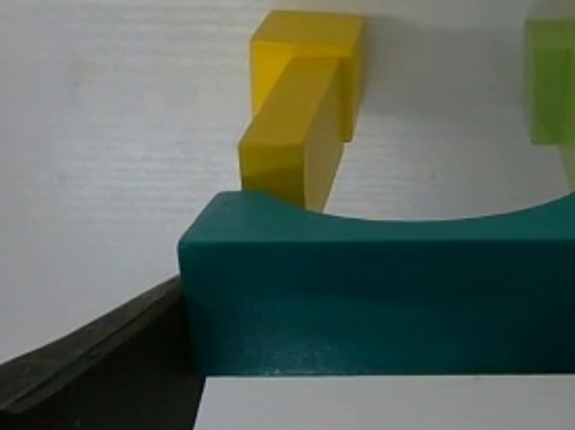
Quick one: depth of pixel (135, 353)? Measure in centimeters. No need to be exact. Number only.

12

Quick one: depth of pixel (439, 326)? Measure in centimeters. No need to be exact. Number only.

13

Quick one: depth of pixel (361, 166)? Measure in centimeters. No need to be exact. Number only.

23

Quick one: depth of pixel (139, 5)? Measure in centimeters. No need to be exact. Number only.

22

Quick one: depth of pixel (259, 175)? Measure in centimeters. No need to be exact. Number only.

16

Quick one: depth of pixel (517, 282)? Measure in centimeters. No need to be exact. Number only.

13

